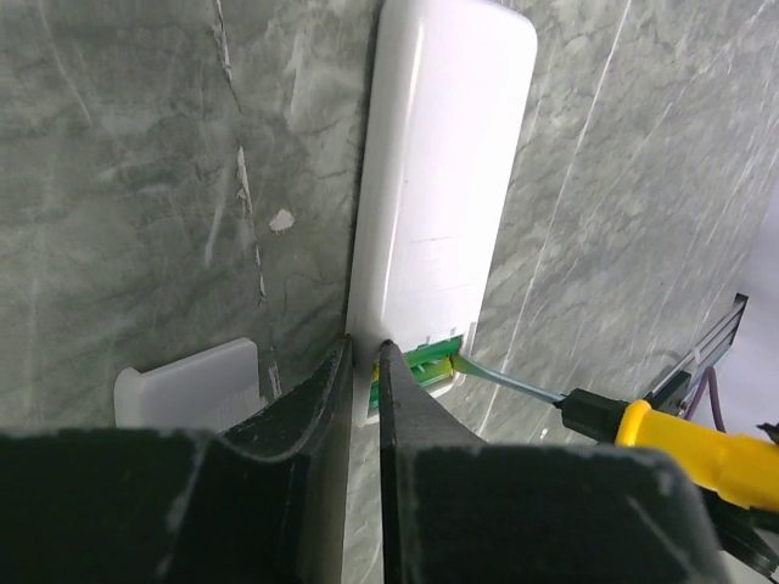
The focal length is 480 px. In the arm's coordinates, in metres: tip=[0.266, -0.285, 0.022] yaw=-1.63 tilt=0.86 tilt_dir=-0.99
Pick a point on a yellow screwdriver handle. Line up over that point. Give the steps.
Yellow screwdriver handle: pixel (734, 465)
Going straight down, the gripper lands at: (366, 350)
Offset right in the image ≈ 0.040 m
Offset up in the image ≈ -0.009 m
Image right, in the arm's axes = (cos(yaw), sin(yaw)) = (cos(-1.63), sin(-1.63)) = (-0.059, -0.998)
Image up, in the arm's axes = (-sin(yaw), cos(yaw)) = (0.998, -0.059)
Move = offset right * image right + offset up * image up = 0.040 * (-0.059, -0.998) + (-0.009) * (0.998, -0.059) = (-0.011, -0.039) m
New position = tip + move = (0.266, -0.285) + (-0.011, -0.039) = (0.255, -0.324) m
Distance to move = sqrt((-0.011)^2 + (-0.039)^2) = 0.041 m
Lined up before moving (within 0.02 m)? 0.041 >= 0.02, so no
